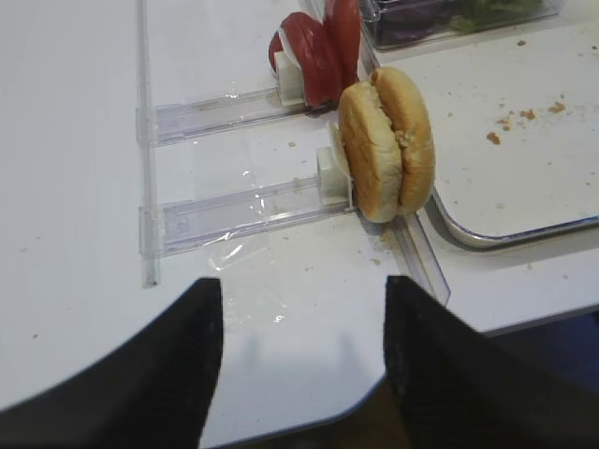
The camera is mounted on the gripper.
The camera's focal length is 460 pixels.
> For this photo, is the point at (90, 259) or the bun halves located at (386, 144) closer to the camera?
The bun halves located at (386, 144).
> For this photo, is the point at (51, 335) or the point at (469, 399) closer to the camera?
The point at (469, 399).
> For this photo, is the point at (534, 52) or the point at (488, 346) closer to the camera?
The point at (488, 346).
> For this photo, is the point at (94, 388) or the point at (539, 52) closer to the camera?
The point at (94, 388).
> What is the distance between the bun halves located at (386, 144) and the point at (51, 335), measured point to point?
Roughly 9.3 inches.
